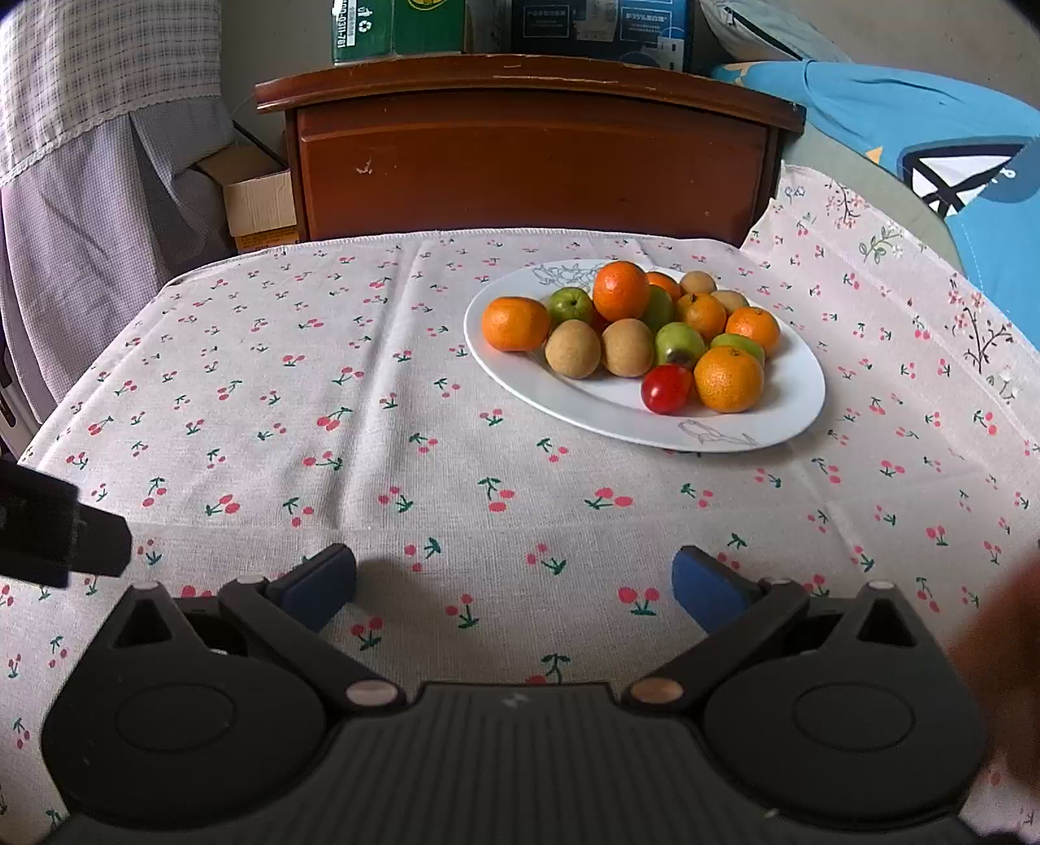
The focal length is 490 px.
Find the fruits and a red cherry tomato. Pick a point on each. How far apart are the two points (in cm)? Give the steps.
Fruits: at (624, 332), depth: about 22.2 cm
Red cherry tomato: at (667, 389), depth: about 20.4 cm
Difference in the image plane: about 3.2 cm
Depth difference = 22.2 - 20.4 = 1.8 cm
Total distance = sqrt(difference in the image plane^2 + depth difference^2) = sqrt(3.2^2 + 1.8^2) = 3.7 cm
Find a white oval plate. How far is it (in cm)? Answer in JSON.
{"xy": [748, 426], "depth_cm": 19.5}
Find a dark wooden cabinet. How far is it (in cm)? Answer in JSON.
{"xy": [527, 163], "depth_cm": 36.9}
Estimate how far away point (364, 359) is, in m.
0.250
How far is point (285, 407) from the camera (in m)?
0.218
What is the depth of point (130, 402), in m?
0.218
